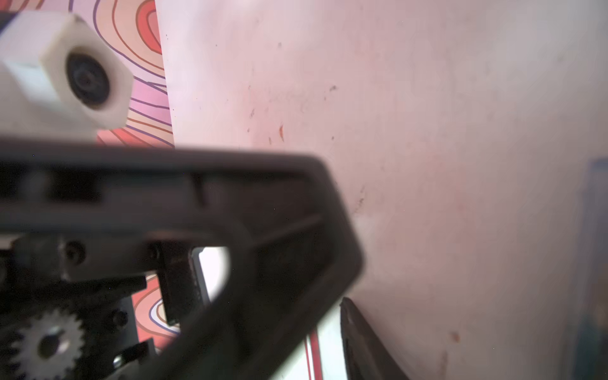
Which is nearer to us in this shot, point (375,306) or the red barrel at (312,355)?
point (375,306)
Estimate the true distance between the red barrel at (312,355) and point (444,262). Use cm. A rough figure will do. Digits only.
10
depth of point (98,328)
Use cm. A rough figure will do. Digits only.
9
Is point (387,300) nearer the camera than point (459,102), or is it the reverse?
point (459,102)
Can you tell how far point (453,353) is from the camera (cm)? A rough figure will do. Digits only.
7
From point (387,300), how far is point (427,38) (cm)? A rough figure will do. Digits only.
8
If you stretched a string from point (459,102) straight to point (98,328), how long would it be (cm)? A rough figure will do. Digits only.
15
